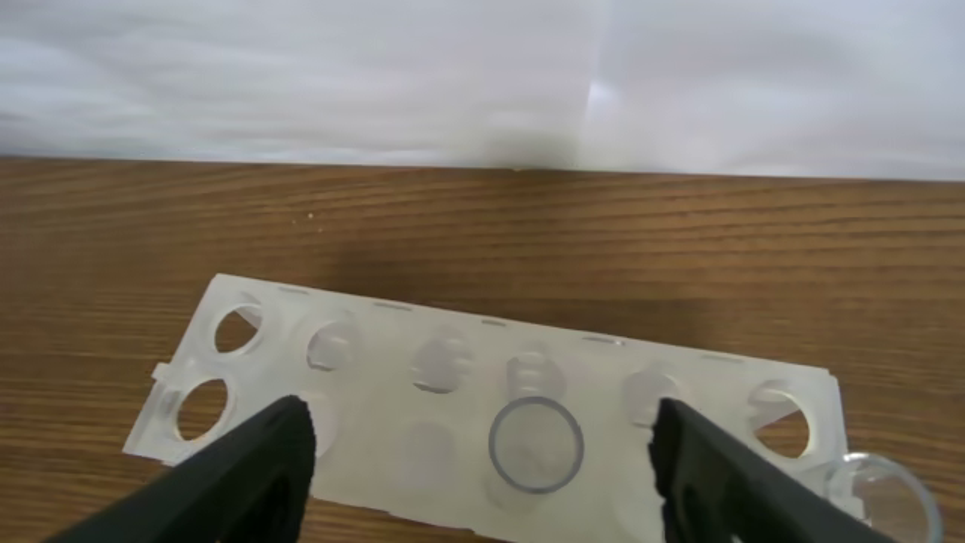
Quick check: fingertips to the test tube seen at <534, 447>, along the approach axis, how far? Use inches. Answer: ~0.6 inches
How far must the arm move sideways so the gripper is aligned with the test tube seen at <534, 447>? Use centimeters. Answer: Right by 1.2 centimeters
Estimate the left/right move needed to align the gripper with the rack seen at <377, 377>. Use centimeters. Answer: Left by 3.2 centimeters
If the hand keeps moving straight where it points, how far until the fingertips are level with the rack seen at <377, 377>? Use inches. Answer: ~1.2 inches
